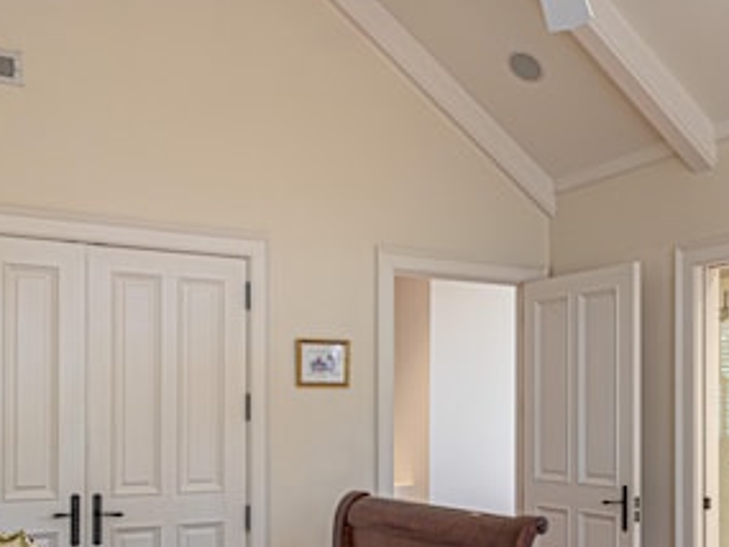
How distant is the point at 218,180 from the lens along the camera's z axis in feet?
15.8

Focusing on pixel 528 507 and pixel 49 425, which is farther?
pixel 528 507

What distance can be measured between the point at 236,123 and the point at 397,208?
0.94 m

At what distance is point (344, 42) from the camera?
5.21 m

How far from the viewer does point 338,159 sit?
16.8ft

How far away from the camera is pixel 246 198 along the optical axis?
486 cm

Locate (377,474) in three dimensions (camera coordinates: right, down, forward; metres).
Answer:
(0.07, 1.01, 5.02)

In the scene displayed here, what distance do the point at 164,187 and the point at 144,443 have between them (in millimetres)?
1156

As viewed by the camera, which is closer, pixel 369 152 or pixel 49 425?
pixel 49 425

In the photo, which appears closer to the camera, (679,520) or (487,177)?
(679,520)

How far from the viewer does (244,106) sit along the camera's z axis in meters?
4.91

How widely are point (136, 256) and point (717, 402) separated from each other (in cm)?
279

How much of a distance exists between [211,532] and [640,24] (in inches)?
117

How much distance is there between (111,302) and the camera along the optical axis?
14.8ft

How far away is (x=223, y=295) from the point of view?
15.6 ft

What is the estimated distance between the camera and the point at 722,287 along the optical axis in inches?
218

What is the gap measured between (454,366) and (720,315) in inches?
110

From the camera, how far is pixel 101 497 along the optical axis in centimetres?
442

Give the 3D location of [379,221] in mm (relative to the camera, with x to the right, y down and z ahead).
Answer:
(84, -264, 5196)

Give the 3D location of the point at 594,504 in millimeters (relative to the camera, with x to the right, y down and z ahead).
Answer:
(1146, 1152, 4881)

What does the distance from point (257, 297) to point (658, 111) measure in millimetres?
2051
